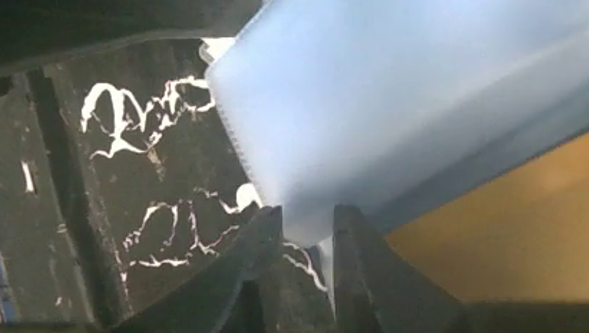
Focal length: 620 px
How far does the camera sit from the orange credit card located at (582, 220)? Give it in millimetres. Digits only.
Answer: 114
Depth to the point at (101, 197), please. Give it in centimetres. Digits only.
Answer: 23.5
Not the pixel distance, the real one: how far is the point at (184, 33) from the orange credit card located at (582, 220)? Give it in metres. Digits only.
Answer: 0.096
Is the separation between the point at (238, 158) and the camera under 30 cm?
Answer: Yes.
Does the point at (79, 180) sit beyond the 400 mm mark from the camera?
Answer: No.
